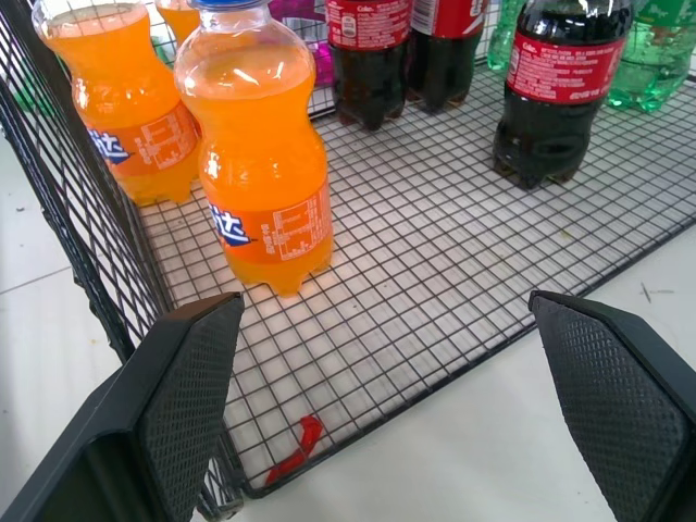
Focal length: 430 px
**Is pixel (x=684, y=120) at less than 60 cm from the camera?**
yes

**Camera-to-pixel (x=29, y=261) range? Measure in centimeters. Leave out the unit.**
27.1

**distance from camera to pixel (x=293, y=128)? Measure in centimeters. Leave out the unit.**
18.7

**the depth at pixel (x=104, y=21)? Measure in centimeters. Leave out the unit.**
22.5

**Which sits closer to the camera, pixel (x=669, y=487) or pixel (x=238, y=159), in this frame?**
pixel (x=669, y=487)

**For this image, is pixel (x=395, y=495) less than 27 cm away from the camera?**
yes

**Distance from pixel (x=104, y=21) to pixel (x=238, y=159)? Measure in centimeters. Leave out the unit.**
12.2

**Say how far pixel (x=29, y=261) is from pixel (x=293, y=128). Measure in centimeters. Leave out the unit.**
20.5

